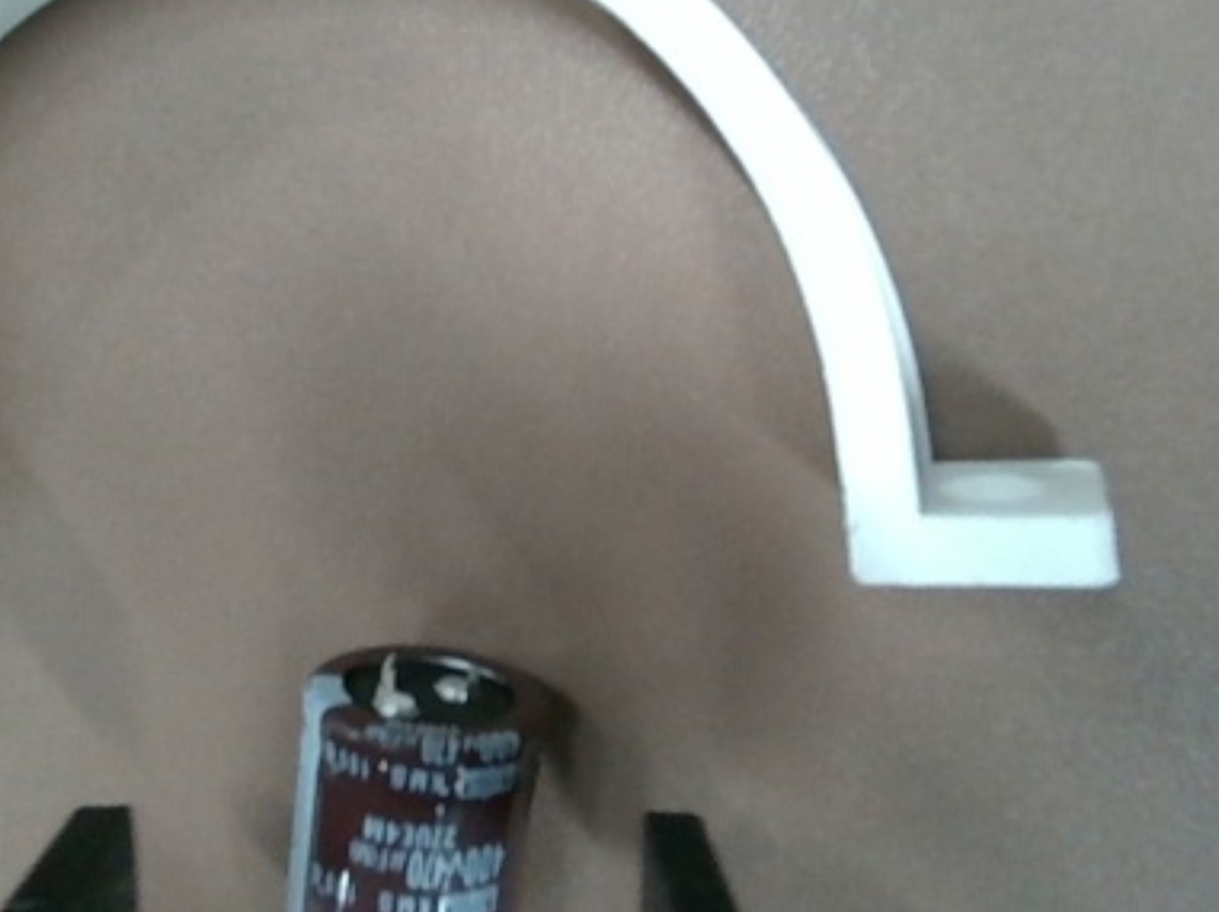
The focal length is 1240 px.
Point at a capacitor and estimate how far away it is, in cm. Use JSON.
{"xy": [420, 737], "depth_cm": 14.3}
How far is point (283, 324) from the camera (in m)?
0.17
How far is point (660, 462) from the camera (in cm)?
15.7
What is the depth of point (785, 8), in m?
0.14
